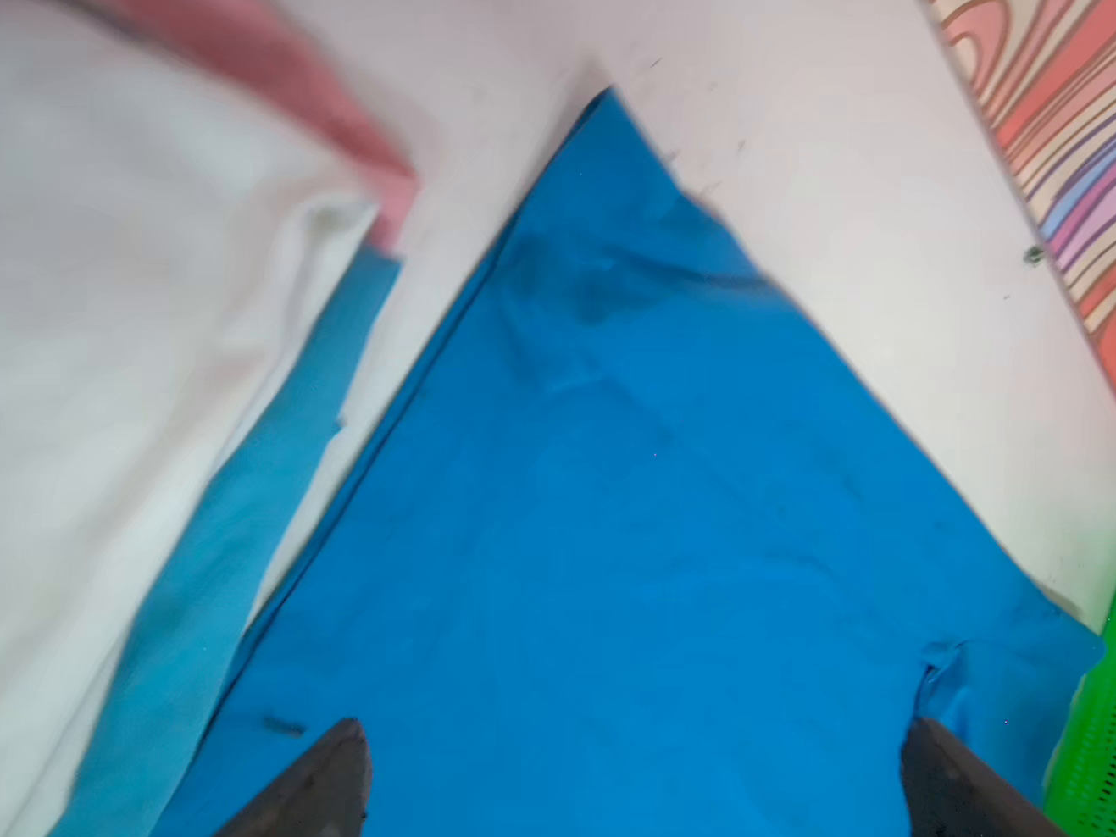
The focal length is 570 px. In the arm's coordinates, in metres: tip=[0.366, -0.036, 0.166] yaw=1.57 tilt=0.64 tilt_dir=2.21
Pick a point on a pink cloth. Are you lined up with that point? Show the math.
Pink cloth: at (214, 19)
Going straight down, the gripper lands at: (426, 535)
Error right in the image ≈ -0.058 m
Error up in the image ≈ 0.159 m
Image right, in the arm's axes = (cos(yaw), sin(yaw)) = (cos(1.57), sin(1.57)) = (0.001, 1.000)
Image up, in the arm's axes = (-sin(yaw), cos(yaw)) = (-1.000, 0.001)
Move = error right × image right + error up × image up = -0.058 × (0.001, 1.000) + 0.159 × (-1.000, 0.001) = (-0.159, -0.058) m
Goal = tip + move = (0.366, -0.036) + (-0.159, -0.058) = (0.207, -0.094) m
Distance to move = √((-0.159)² + (-0.058)²) = 0.169 m
Lined up (within 0.02 m)? 0.169 ≥ 0.02, so no
